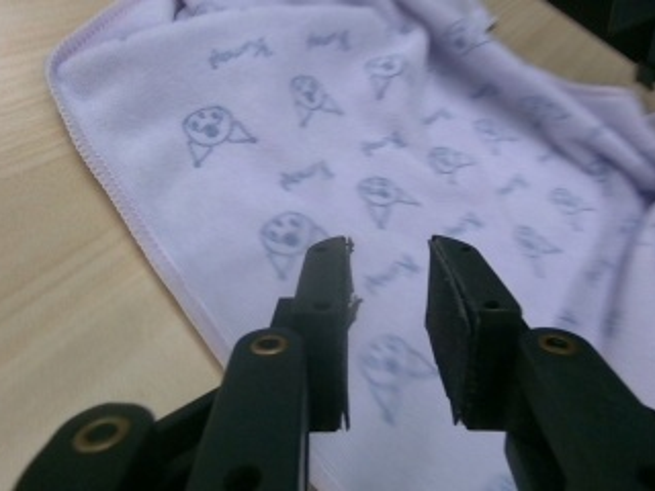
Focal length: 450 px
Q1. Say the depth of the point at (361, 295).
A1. roughly 17.6 cm

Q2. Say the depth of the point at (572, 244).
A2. roughly 22.9 cm

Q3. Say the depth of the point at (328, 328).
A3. roughly 7.6 cm

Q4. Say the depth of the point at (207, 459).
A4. roughly 5.1 cm

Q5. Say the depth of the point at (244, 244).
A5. roughly 17.2 cm

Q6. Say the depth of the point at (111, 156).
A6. roughly 17.4 cm

